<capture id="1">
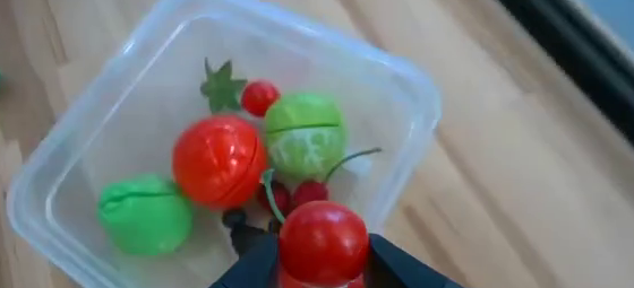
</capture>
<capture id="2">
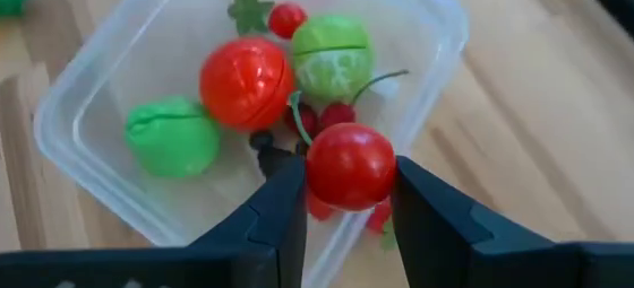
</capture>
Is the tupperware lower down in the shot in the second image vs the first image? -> no
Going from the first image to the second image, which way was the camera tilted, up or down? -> down
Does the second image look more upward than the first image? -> no
